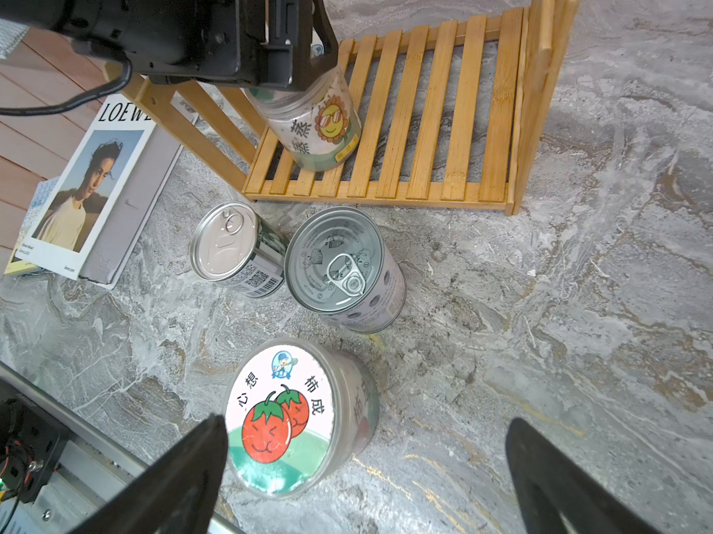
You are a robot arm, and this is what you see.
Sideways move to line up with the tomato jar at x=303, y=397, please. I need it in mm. It comes to 38 mm left.
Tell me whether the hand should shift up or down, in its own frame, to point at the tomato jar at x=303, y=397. Move the gripper down.
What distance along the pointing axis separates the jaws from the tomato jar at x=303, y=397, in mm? 63 mm in the pointing direction.
